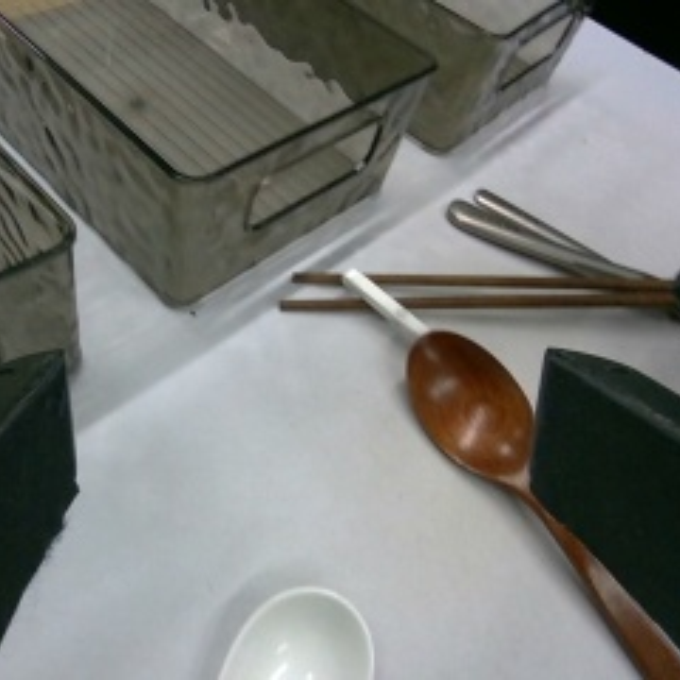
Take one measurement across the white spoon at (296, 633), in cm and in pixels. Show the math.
Physical size: about 4.0 cm
Edge pixels: (239, 633), (366, 633)
Size in pixels = 366 - 239 = 127 px
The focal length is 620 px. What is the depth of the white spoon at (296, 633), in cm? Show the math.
Distance from the camera = focal length * physical size / size in pixels = 620 * 4.0 / 127 = 19.5 cm
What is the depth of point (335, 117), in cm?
24.7
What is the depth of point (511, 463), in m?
0.243
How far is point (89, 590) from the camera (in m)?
0.206
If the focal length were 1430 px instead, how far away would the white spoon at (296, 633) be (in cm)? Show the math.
Distance from the camera = focal length * physical size / size in pixels = 1430 * 4.0 / 127 = 45.0 cm
